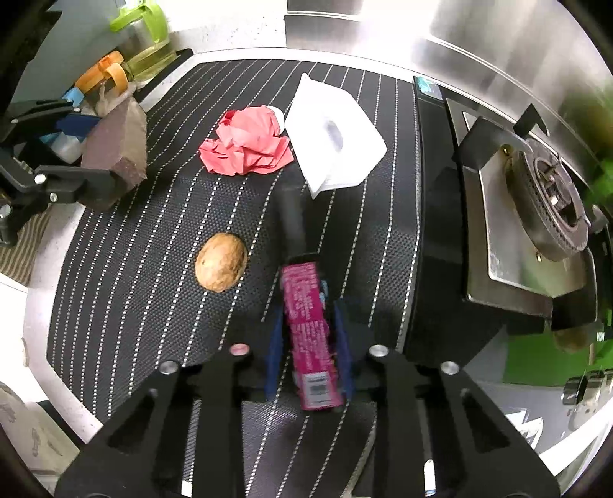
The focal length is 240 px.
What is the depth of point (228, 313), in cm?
13.3
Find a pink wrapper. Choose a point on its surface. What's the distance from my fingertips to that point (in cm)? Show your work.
Where the fingertips would meet: at (308, 313), depth ≈ 12.9 cm
Pink wrapper: at (307, 332), depth ≈ 10.5 cm
Forward = object depth − fingertip depth = 10.5 − 12.9 = -2.4 cm
Right of the fingertips ≈ -0.1 cm
Down from the fingertips ≈ 0.3 cm
Total distance = √(forward² + right² + down²) = √((-2.4)² + (-0.1)² + 0.3²) = 2.4 cm
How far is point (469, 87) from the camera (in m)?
0.21
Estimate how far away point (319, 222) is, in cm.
15.0
